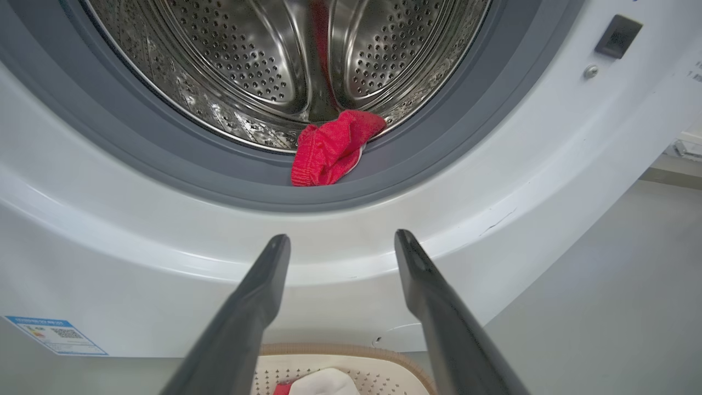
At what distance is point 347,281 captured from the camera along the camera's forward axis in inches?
9.81

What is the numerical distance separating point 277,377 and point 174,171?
256mm

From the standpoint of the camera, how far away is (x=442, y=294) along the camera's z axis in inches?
2.76

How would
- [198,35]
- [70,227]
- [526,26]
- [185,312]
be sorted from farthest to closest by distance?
[198,35], [185,312], [70,227], [526,26]

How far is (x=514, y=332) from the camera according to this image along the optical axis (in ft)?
1.547

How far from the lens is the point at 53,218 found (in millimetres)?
174

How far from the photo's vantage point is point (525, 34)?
14.3cm

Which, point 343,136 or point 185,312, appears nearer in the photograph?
point 343,136

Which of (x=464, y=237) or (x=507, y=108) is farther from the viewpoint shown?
(x=464, y=237)

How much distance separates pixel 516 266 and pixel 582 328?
41.8 cm

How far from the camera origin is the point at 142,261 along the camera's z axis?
205mm

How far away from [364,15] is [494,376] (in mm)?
467

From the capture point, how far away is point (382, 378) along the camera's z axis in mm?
302

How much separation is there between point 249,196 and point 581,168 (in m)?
0.241

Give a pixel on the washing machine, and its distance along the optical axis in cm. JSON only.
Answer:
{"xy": [109, 247], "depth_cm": 19.5}

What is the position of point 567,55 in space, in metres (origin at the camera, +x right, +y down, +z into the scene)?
(0.127, -0.080, 0.150)

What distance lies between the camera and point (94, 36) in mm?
161

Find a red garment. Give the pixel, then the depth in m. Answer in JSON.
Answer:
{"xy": [332, 147], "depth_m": 0.203}

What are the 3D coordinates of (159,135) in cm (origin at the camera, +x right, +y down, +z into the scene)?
(-12.6, -3.8, 17.4)
